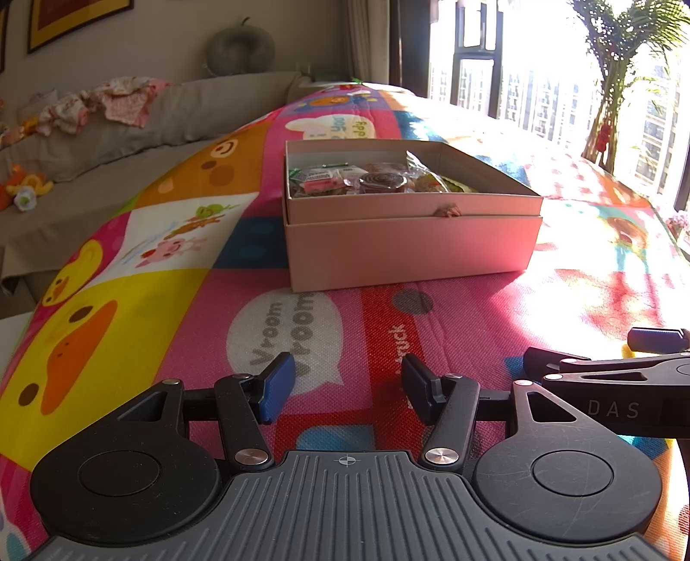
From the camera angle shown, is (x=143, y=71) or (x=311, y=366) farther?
(x=143, y=71)

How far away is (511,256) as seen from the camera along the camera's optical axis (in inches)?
9.49

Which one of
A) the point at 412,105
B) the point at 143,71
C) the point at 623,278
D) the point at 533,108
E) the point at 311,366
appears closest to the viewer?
the point at 311,366

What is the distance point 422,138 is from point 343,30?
1224mm

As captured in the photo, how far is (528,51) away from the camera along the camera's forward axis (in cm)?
192.5

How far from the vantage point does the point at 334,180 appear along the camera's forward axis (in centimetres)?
27.7

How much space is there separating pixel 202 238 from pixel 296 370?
18.9 cm

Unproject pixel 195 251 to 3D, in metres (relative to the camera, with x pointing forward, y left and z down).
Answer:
(0.269, 0.140, -0.031)

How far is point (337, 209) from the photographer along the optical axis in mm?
193

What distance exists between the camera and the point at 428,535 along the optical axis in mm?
40

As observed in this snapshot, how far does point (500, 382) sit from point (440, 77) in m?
4.095

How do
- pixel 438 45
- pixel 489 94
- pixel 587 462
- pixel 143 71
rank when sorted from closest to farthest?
pixel 587 462 < pixel 143 71 < pixel 489 94 < pixel 438 45

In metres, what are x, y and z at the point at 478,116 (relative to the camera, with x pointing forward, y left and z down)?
(0.534, -0.252, -0.330)

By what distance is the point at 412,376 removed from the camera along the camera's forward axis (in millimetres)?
125

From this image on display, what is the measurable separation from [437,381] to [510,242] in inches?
6.83

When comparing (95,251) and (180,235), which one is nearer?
(180,235)

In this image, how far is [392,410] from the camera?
0.150 meters

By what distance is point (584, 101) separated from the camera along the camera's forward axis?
1.597m

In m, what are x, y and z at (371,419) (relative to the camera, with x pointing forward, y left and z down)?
(0.146, -0.011, 0.064)

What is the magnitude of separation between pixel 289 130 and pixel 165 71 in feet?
4.076

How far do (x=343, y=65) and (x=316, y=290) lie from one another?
4.808ft

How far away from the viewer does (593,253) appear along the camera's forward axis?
0.959 ft
